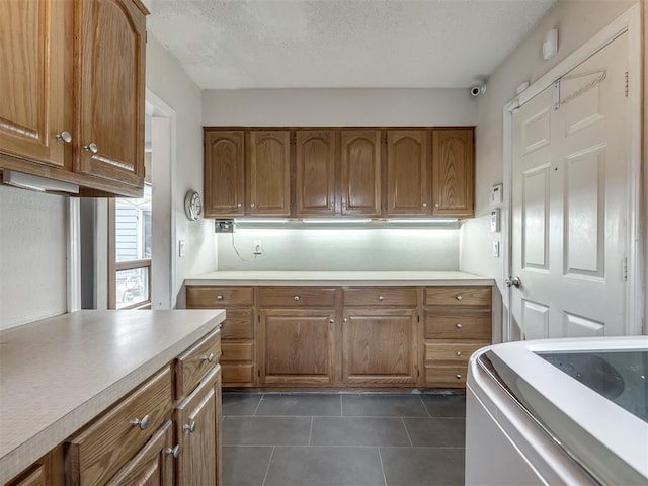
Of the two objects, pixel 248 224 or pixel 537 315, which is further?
pixel 248 224

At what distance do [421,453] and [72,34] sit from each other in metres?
2.38

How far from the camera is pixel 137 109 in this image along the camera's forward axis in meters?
1.27

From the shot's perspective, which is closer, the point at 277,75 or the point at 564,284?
the point at 564,284

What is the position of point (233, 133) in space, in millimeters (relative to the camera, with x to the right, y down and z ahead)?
(-787, -954, 2832)

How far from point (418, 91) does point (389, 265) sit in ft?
5.12

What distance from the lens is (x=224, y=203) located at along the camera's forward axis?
111 inches

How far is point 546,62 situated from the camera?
1.89m

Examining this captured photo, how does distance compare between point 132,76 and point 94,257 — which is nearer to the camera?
point 132,76

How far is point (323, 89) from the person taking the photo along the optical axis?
2.83 metres

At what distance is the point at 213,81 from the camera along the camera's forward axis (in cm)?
271

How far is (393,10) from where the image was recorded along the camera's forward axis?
187 cm

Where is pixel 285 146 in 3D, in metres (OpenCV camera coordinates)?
(-0.34, -0.83, 2.81)

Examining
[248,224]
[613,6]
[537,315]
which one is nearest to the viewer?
[613,6]

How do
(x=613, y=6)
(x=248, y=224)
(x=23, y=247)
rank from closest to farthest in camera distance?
(x=23, y=247) → (x=613, y=6) → (x=248, y=224)

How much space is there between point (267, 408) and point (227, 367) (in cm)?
44

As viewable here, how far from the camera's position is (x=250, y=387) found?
2.51 m

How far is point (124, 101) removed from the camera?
119 centimetres

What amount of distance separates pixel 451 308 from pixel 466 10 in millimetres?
1937

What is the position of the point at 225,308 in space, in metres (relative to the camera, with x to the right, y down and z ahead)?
(-0.76, 0.50, 2.50)

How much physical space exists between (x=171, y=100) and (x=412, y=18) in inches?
66.1

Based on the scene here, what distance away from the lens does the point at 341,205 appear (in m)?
2.81

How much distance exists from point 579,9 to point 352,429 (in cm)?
261
